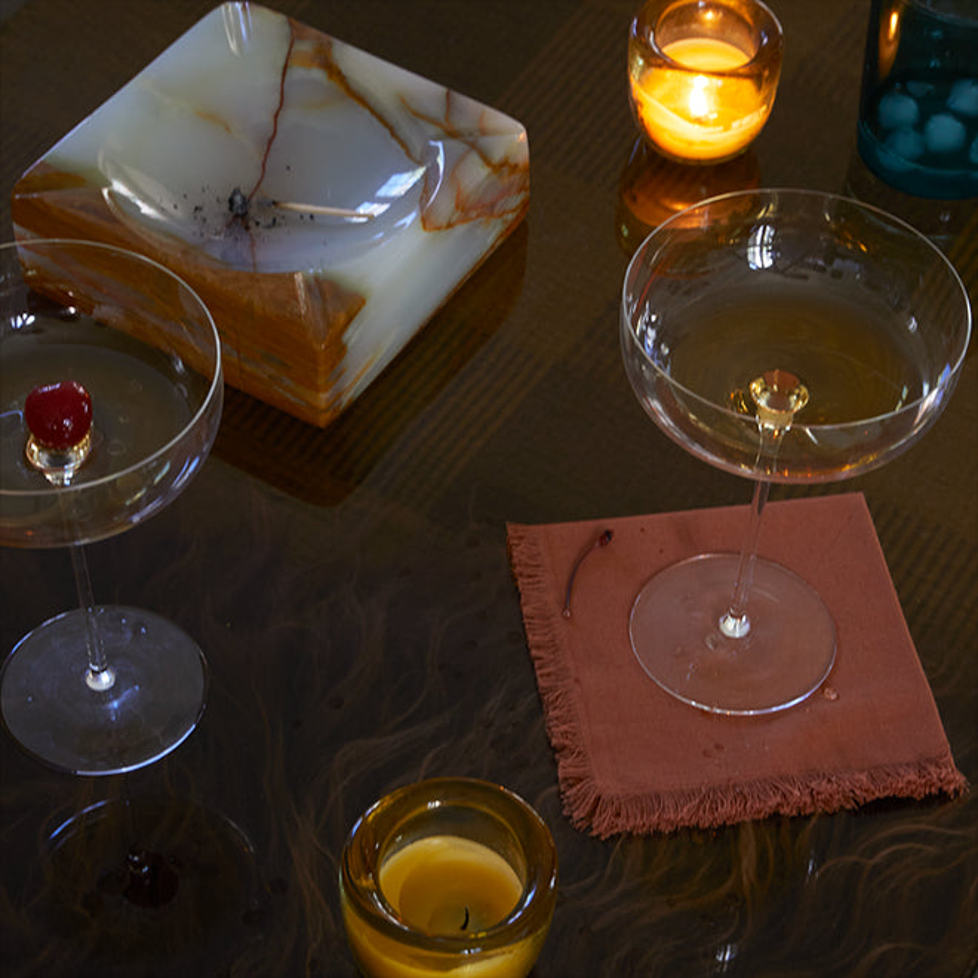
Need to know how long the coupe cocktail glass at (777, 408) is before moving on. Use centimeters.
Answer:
~16.4 centimeters
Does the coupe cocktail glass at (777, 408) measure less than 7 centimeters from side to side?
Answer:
no
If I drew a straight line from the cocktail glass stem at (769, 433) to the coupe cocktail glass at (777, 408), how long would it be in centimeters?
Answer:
~6.1 centimeters
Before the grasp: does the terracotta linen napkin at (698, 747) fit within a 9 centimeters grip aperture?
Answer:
no
